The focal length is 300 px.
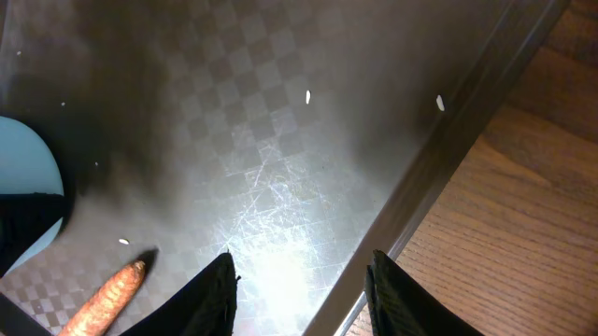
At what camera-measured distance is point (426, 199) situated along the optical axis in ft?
0.478

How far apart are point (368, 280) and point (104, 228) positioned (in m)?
0.194

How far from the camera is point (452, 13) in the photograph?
129mm

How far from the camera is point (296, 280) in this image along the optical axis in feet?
0.565

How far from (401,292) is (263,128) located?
4.47 inches

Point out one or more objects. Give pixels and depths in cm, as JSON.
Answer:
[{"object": "carrot", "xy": [104, 298], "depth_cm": 19.7}]

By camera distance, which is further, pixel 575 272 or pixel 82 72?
pixel 82 72

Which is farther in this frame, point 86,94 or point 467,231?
point 86,94

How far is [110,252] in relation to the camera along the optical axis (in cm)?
21.0

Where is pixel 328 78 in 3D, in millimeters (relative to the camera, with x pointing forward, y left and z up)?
(149, -16, 43)

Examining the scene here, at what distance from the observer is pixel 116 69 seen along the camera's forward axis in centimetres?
18.3

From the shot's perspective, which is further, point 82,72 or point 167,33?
point 82,72

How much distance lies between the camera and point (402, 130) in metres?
0.143

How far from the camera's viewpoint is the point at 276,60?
154 millimetres

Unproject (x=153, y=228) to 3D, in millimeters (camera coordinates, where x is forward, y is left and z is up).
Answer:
(195, 92, -40)

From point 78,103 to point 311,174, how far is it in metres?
0.161

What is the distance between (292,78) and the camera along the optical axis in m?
0.153

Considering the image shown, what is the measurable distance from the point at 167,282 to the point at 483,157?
199 mm
